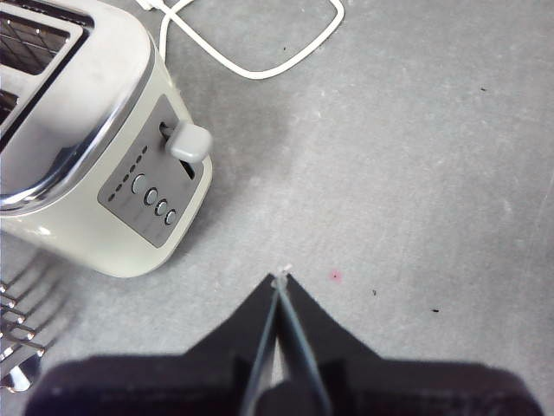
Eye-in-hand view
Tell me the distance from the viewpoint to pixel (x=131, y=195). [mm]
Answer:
262 mm
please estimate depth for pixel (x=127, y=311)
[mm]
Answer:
355 mm
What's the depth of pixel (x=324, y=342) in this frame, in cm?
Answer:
8.5 cm
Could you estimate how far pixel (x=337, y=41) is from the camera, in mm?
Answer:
456 mm
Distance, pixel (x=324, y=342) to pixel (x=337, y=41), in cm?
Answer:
43.6 cm
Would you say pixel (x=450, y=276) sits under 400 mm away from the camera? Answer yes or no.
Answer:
yes
